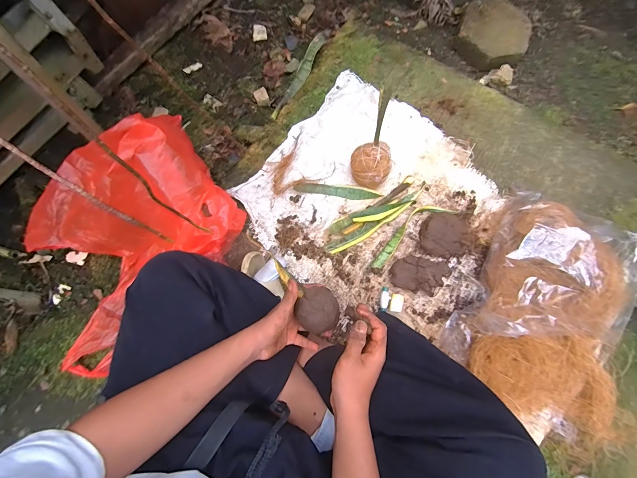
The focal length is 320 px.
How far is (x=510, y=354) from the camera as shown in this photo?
2.098 feet

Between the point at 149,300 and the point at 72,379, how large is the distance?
0.344 m

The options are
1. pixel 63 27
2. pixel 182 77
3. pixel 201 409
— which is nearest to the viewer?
pixel 201 409

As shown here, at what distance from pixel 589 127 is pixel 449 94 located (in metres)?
0.412

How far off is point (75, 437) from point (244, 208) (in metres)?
0.513

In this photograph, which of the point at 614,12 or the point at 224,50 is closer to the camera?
the point at 224,50

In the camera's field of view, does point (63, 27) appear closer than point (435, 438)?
No

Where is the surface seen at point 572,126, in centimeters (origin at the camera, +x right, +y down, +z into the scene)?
(70.9, -31.3, 89.1)

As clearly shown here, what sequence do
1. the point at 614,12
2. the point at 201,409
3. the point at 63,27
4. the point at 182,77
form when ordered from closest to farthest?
the point at 201,409
the point at 63,27
the point at 182,77
the point at 614,12

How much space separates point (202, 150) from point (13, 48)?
0.373 m

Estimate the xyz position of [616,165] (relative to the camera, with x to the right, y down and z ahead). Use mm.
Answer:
(775, -191, 831)

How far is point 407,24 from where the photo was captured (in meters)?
0.981

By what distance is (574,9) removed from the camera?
3.390ft

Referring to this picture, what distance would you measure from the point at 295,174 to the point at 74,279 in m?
0.539

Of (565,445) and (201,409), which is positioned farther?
(565,445)

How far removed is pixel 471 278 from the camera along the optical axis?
2.415 feet

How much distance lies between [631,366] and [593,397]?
222 millimetres

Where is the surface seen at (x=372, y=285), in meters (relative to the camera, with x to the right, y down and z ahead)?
(0.122, 0.104, 0.725)

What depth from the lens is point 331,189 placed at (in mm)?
777

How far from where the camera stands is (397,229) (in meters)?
0.757

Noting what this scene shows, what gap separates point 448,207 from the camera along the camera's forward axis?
2.536ft

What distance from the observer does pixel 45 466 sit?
0.956 feet

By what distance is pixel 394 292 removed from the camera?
0.720 metres
